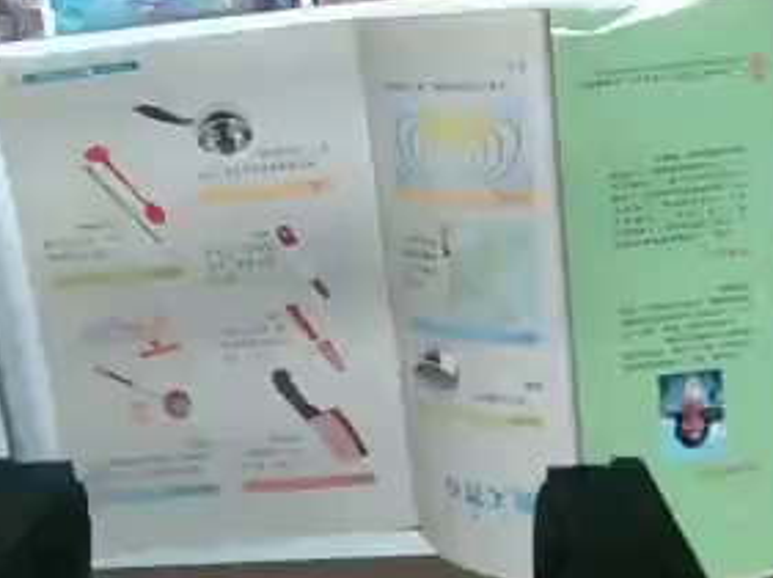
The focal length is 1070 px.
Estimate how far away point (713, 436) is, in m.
0.42
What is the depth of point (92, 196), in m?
0.48
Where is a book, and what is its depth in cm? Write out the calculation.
Location: (369, 271)
Opposite edges: (379, 17), (420, 530)
Apparent size = √((420 - 379)² + (530 - 17)²) = 515 px
Physical size ≈ 23.5 cm
Depth = focal length · physical size / apparent size = 1070 · 23.5 / 515 = 48.8 cm
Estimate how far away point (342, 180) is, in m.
0.46
